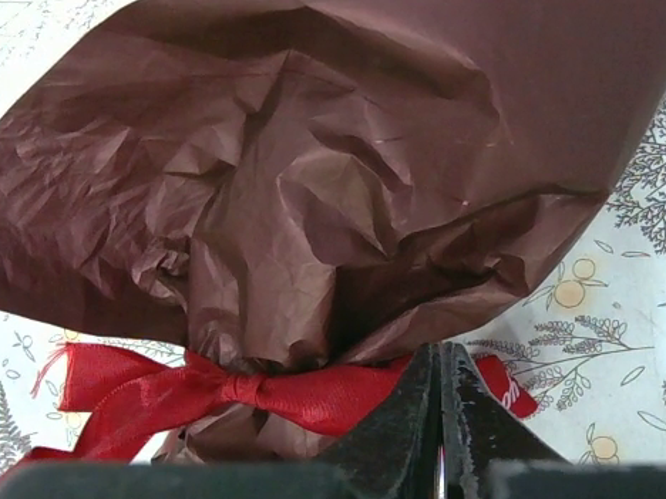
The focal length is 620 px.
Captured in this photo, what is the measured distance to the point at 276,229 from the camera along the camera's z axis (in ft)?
0.630

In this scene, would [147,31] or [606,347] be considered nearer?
[147,31]

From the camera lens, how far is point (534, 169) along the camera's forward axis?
16.3cm

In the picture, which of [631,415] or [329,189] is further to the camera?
[631,415]

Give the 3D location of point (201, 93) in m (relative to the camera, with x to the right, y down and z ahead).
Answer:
(-0.038, -0.046, 0.195)

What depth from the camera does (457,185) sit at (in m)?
0.169

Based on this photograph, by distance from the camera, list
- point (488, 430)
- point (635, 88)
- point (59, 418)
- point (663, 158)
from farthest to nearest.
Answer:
point (59, 418) → point (663, 158) → point (635, 88) → point (488, 430)

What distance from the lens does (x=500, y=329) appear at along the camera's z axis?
0.237 metres

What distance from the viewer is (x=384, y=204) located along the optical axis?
0.591ft

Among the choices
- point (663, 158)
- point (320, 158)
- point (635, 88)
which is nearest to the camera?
point (635, 88)

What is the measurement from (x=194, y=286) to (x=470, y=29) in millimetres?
117

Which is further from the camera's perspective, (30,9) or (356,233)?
(30,9)

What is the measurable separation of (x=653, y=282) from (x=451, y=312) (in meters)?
0.084

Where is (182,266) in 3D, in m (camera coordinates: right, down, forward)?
(-0.048, 0.006, 0.212)

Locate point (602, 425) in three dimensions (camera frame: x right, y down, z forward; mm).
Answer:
(101, 67, 215)

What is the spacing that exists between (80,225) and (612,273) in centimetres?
18.2

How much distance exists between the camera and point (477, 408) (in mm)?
95

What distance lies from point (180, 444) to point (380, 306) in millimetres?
77

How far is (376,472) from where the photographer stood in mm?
73

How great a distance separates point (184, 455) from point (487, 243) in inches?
4.55

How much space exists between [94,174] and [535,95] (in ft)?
0.438

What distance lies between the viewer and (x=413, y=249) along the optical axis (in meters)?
0.183

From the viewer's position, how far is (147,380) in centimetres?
21.2
